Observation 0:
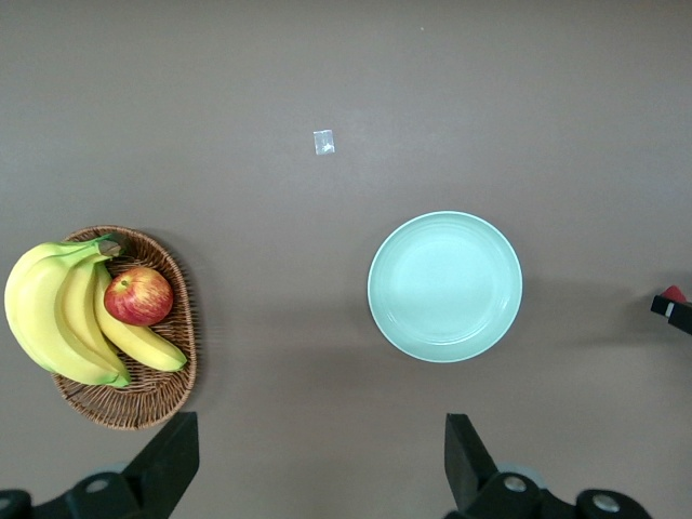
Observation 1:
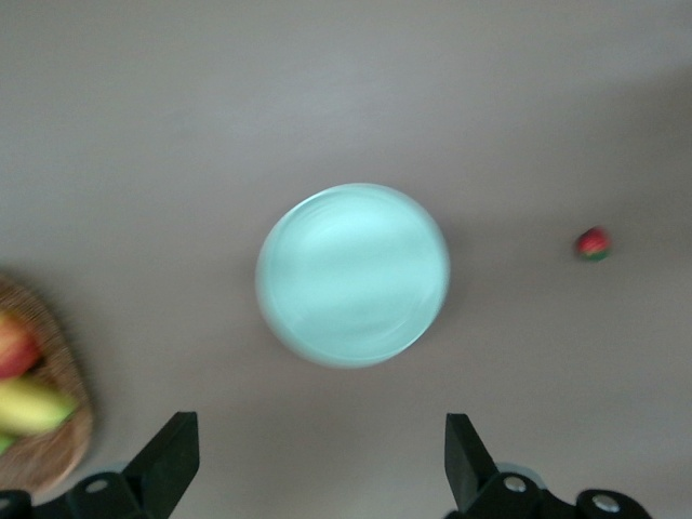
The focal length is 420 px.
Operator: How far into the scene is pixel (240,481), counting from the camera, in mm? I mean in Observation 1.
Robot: 529 mm
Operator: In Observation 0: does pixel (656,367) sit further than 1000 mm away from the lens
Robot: No
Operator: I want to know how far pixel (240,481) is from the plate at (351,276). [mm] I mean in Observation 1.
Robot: 304 mm
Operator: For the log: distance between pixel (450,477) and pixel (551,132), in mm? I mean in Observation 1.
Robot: 411 mm
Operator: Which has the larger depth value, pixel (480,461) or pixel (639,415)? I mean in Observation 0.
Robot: Pixel (639,415)
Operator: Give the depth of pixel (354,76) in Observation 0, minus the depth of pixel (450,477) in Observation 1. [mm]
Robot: 389 mm
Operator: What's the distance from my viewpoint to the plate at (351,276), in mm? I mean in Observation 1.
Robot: 470 mm
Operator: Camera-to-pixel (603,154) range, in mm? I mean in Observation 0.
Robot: 532 mm
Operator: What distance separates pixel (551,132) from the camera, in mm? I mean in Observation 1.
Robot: 444 mm
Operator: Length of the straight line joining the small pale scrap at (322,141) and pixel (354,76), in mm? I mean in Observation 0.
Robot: 90 mm
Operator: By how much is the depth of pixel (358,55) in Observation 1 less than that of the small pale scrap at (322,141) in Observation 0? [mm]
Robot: 120 mm
